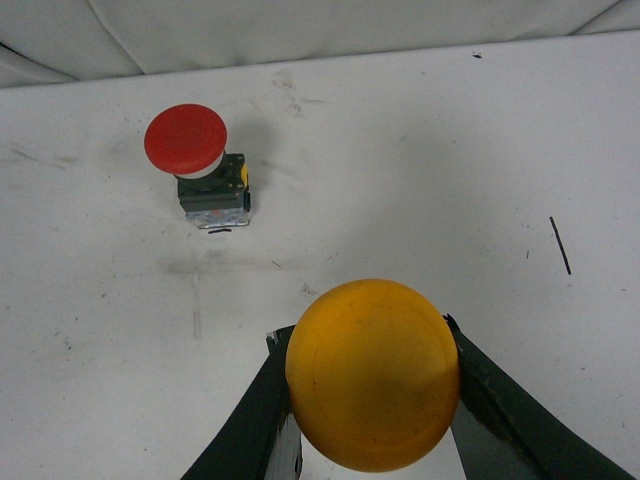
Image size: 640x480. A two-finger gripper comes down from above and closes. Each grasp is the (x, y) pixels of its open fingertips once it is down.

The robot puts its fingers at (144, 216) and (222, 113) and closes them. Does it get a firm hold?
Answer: Yes

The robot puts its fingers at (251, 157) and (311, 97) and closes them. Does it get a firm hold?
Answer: No

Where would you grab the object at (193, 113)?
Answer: [[149, 171], [259, 166]]

